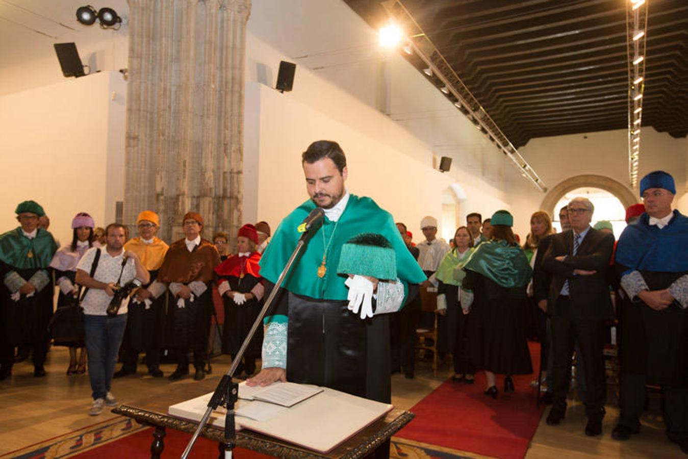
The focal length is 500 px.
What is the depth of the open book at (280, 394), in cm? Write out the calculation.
Endpoints: (238, 391), (322, 391)
Physical size ≈ 28.8 cm
Size in the image = 322 - 238 = 84 px
Depth = focal length × physical size / size in the image = 500 × 28.8 / 84 = 171.4 cm
